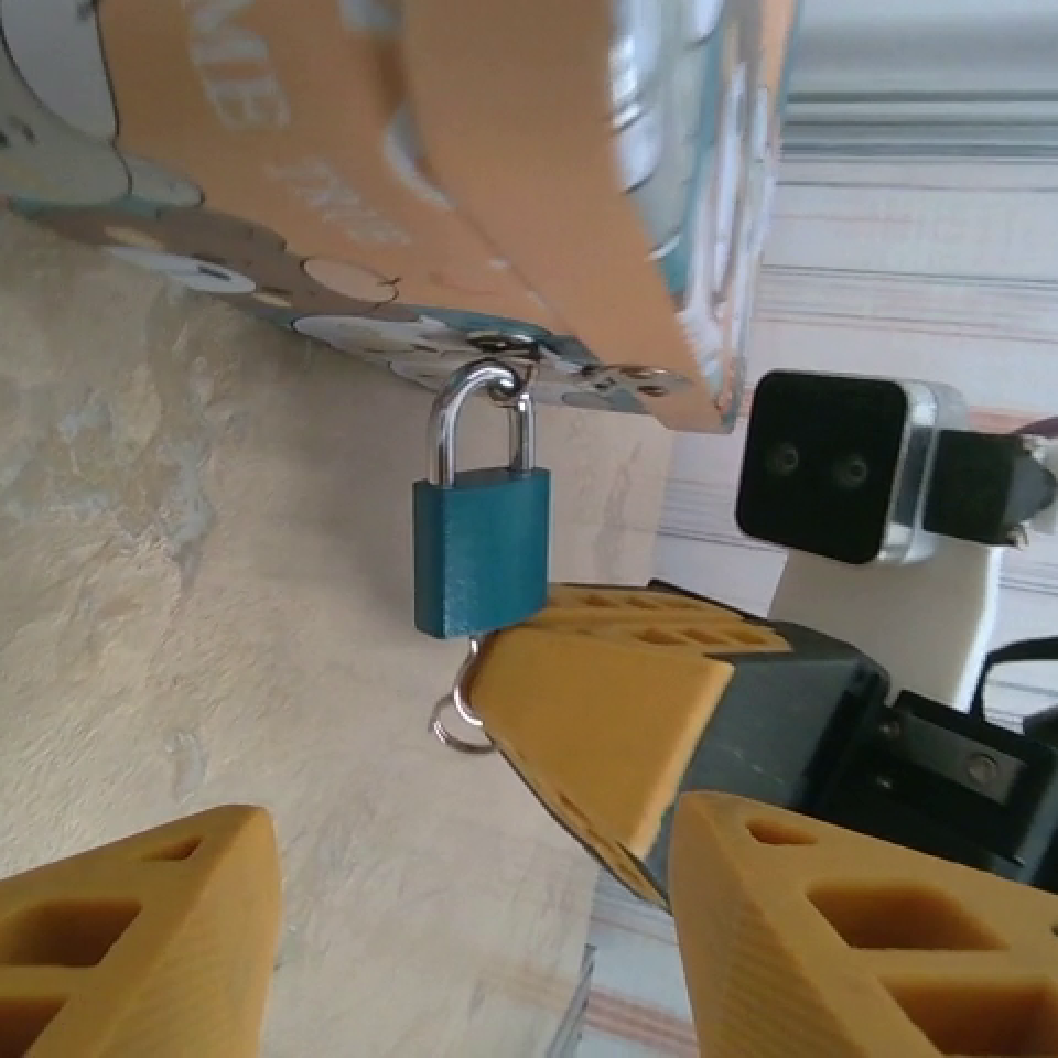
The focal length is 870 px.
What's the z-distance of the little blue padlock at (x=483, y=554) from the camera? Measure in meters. Maybe 0.133 m.
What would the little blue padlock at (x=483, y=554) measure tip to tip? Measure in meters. 0.042 m end to end.
